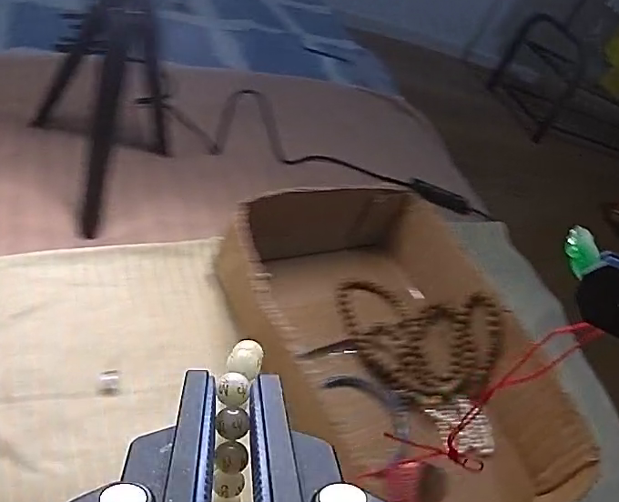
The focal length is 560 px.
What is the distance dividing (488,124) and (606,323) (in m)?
1.768

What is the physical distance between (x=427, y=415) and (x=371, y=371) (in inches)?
1.95

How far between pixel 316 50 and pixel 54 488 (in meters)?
0.687

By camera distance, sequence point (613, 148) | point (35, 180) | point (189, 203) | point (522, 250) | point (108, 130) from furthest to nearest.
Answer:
point (613, 148) > point (522, 250) > point (189, 203) > point (35, 180) > point (108, 130)

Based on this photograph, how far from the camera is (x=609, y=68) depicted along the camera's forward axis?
1909 millimetres

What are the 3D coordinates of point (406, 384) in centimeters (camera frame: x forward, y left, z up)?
(37.0, -6.7, -8.9)

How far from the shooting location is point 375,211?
1.430 ft

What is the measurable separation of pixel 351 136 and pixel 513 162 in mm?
1205

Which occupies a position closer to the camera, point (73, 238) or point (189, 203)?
point (73, 238)

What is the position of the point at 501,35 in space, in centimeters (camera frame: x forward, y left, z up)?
(216.4, -83.3, 89.4)

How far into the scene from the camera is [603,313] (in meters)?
0.142

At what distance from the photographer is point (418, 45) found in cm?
206.9

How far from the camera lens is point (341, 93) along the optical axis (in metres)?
0.673

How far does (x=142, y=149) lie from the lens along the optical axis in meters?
0.457

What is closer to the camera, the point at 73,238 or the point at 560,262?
the point at 73,238

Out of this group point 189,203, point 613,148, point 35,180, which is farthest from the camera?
point 613,148

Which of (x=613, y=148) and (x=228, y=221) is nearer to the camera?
(x=228, y=221)

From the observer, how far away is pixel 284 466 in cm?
9.0

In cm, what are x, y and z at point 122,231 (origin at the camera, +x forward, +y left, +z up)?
(38.5, 13.3, 1.4)

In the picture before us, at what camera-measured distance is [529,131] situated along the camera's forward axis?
1.901 meters

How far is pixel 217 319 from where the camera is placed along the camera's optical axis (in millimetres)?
360

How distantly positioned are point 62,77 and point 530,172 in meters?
1.532

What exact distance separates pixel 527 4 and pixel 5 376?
7.794 feet
